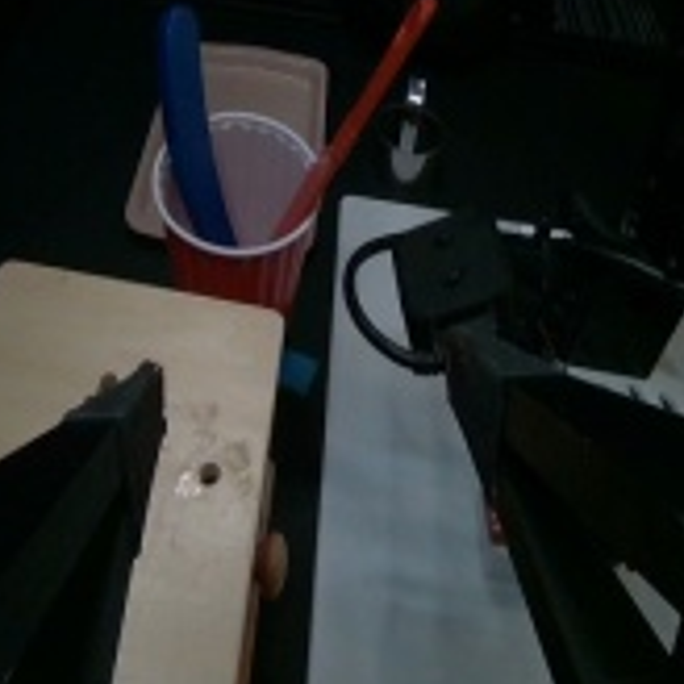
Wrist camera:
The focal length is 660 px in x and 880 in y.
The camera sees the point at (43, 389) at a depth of 27.4 cm.
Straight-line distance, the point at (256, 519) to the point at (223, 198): 17.9 cm.
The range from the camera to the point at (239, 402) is 28.4 cm.
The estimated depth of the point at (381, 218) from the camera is 50.6 cm.
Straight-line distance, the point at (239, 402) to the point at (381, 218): 25.1 cm.
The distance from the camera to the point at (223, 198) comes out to 38.8 cm.
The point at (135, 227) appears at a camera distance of 46.8 cm.
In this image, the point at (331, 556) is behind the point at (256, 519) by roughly 10.7 cm.
